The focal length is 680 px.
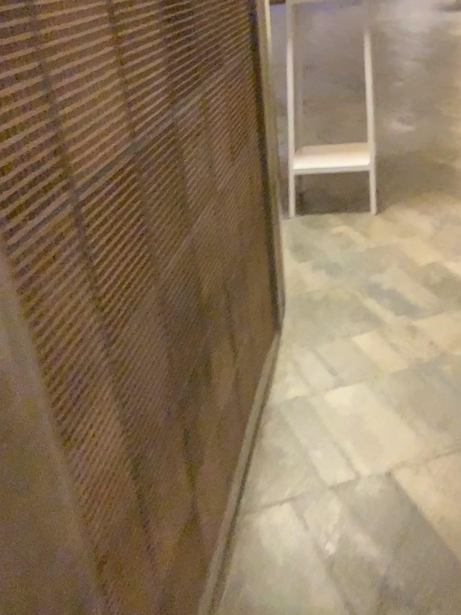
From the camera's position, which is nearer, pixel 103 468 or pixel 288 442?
pixel 103 468

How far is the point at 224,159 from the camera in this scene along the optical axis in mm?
1888

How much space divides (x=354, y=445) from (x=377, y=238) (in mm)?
1702

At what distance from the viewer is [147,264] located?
121 centimetres

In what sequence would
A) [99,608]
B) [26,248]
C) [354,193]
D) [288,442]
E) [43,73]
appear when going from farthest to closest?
[354,193] → [288,442] → [99,608] → [43,73] → [26,248]

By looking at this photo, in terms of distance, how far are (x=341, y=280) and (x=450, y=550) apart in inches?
64.4

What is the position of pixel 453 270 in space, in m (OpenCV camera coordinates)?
(1.03, -0.17, 3.08)

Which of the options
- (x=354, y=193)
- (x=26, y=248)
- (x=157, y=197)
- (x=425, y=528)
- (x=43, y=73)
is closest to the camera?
(x=26, y=248)

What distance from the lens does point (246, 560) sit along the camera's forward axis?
1.69 m

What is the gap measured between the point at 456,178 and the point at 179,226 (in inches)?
129

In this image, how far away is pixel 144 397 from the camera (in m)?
1.18

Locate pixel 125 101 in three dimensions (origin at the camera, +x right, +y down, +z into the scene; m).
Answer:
(-0.17, -0.33, 1.10)

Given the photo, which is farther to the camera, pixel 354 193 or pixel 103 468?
pixel 354 193

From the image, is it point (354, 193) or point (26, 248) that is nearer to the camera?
point (26, 248)

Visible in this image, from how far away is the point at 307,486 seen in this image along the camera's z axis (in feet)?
6.26

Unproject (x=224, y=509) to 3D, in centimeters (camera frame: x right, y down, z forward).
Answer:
(-2, 54, 180)

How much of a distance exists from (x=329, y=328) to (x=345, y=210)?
1.44 metres

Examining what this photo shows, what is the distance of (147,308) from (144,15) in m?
0.51

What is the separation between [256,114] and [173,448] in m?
1.40

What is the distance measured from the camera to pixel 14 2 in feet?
2.49

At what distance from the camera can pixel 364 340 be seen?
2.60 m

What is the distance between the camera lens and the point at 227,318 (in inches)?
75.3

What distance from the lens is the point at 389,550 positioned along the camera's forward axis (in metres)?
1.66
